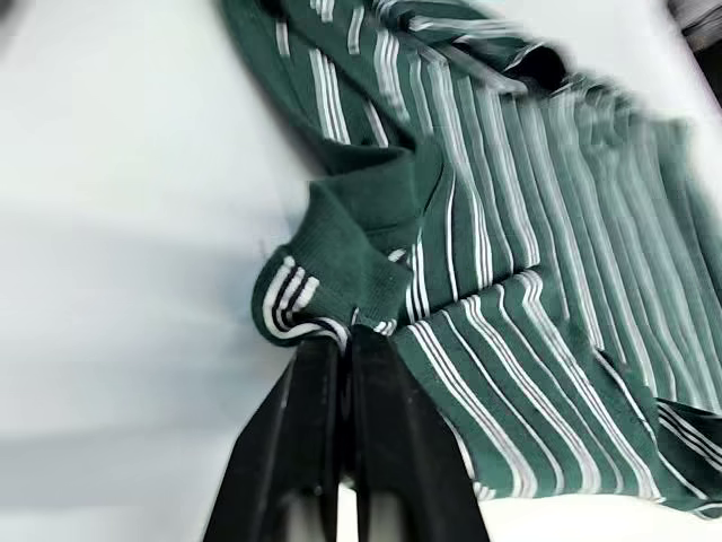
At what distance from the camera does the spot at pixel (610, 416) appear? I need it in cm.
approx. 16.9 cm
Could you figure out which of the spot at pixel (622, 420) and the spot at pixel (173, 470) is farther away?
the spot at pixel (622, 420)
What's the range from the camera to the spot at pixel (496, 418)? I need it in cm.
approx. 14.8 cm
